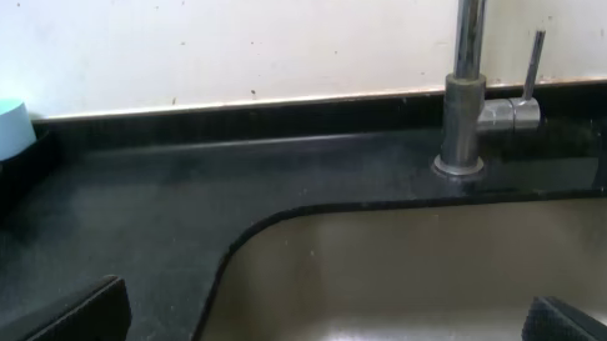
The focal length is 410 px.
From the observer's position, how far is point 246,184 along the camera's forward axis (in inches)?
17.11

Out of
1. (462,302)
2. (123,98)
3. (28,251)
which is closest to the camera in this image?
(28,251)

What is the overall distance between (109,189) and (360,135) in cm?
29.0

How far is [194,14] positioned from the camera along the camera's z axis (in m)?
0.45

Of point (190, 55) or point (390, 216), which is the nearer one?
point (390, 216)

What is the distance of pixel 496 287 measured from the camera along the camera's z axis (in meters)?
0.42

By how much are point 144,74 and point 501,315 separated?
48.9cm

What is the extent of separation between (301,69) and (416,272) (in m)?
0.26

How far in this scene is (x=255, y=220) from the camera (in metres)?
0.38

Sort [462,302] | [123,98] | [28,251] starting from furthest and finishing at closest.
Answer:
[123,98] > [462,302] > [28,251]

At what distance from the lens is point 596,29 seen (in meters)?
0.44

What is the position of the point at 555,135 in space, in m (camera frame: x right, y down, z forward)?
(0.290, -0.040, 0.453)

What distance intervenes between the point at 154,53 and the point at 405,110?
298 millimetres

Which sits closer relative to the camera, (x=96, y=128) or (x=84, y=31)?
(x=84, y=31)

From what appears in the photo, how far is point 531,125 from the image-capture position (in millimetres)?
375

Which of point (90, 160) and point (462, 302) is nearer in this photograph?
point (462, 302)

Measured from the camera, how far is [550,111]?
470 mm

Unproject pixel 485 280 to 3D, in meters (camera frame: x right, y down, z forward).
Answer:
(0.191, 0.116, 0.420)

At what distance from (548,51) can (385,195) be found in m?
0.27

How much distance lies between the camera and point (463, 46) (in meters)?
0.36

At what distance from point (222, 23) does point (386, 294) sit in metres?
0.34

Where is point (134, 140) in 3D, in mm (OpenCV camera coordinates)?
(-208, -37, 516)

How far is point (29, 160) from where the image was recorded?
475 mm
